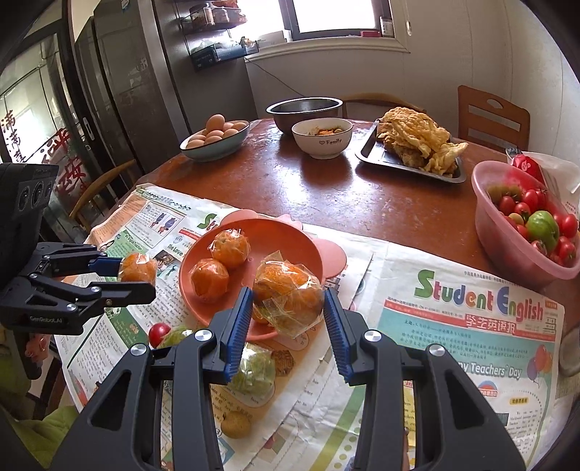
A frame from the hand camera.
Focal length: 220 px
The small brown fruit at 236,424 is how far from the camera? Roughly is fine. Don't use digits.
Five inches.
What is the distance between the camera and the point at 471,257? Roughly is fine. Don't use digits.
Eight inches.
Compare the point at 136,277 with the point at 168,299: which one is closer to the camera?
The point at 136,277.
camera to the point at 409,261 distance pls
Roughly is fine. Don't use digits.
Eight inches.
